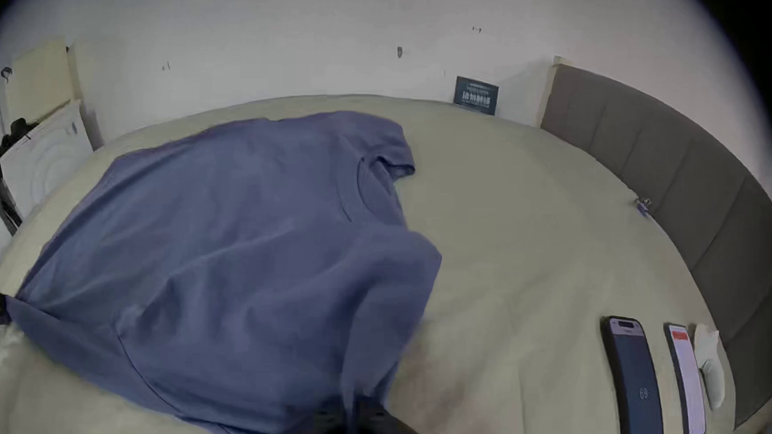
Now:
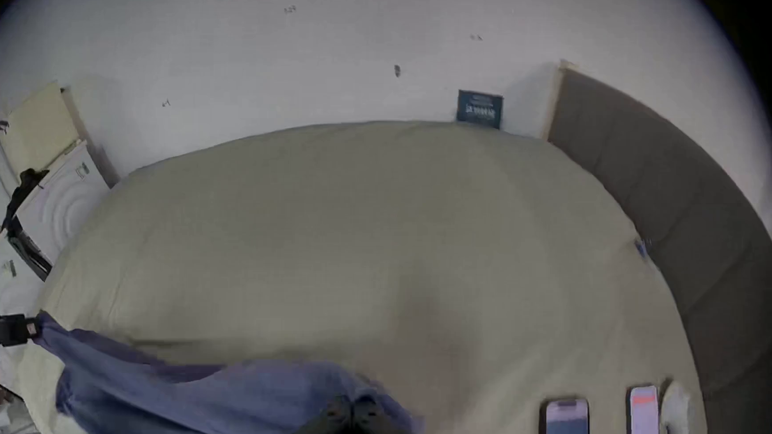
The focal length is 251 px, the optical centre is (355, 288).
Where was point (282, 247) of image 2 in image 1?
hidden
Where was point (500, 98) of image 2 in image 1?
[496, 88]
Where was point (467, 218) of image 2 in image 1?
[478, 155]
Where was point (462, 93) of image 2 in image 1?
[460, 79]
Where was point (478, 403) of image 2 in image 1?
[538, 306]
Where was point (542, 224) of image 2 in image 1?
[551, 173]
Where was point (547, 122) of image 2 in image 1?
[540, 111]
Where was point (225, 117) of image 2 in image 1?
[223, 83]
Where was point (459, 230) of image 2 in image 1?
[472, 160]
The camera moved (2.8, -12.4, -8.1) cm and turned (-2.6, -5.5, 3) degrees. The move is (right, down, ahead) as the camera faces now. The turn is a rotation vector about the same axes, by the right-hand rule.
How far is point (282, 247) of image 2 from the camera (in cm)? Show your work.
In image 1: hidden, so can't triangulate
Depth ≈ 39.3 cm
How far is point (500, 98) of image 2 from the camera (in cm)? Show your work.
In image 1: (496, 88)
Lens distortion: too large to triangulate
Depth ≈ 65.0 cm
